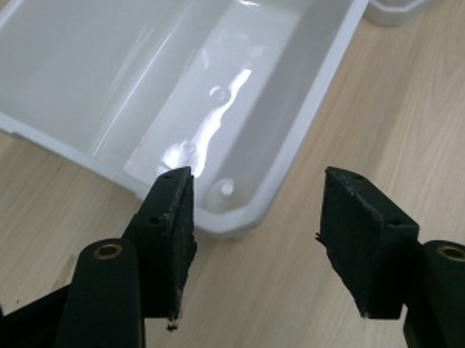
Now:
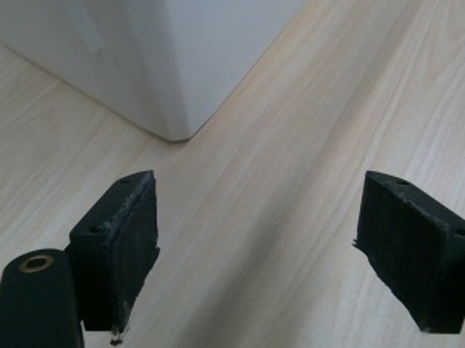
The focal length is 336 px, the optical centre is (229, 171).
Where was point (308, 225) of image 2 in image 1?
[339, 287]
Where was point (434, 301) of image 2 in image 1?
on the gripper
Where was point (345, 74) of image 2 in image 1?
[354, 159]
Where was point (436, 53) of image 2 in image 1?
[423, 129]
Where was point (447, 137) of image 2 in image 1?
[434, 204]
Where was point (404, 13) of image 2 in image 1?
[395, 93]
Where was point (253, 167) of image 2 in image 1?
[295, 247]
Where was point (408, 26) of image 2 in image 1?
[400, 106]
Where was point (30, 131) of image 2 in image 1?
hidden
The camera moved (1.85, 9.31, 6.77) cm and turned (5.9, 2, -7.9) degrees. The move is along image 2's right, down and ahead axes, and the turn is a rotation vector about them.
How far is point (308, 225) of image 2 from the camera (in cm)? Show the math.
In image 1: (339, 287)
Lens distortion: small
Without the rotation = (339, 287) rotated by (-5.9, -2, 7.9) degrees = (311, 340)
Disparity in y = 340 - 225 = 115 px
Pixels from centre = 340 - 171 = 169 px
Depth = (focal length * move down - pixels from centre * move ahead) / disparity = (336 * 9.31 - 169 * 6.77) / 115 = (3128.16 - 1144.13) / 115 = 1984.03 / 115 = 17.3 cm
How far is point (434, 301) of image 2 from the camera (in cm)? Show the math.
In image 1: it moves with the camera, so can't triangulate
Estimated depth ~ 7.2 cm
